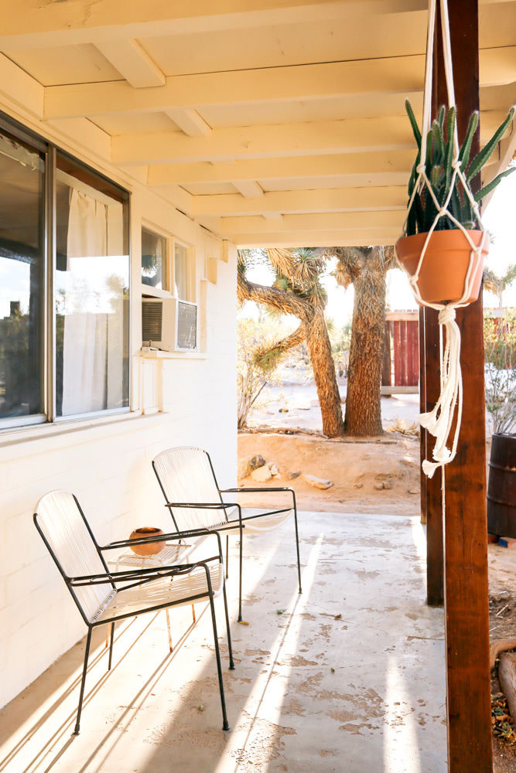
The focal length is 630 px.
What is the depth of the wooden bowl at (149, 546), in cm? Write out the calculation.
Edge pixels: (131, 546), (165, 546)
True span ≈ 16.9 cm
Span in pixels = 165 - 131 = 34 px
Distance = focal length * true span / span in pixels = 630 * 16.9 / 34 = 313.1 cm
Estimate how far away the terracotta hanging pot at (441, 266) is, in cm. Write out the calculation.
Edge pixels: (395, 252), (488, 252)
True span ≈ 21.1 cm
Span in pixels = 488 - 395 = 93 px
Distance = focal length * true span / span in pixels = 630 * 21.1 / 93 = 142.9 cm
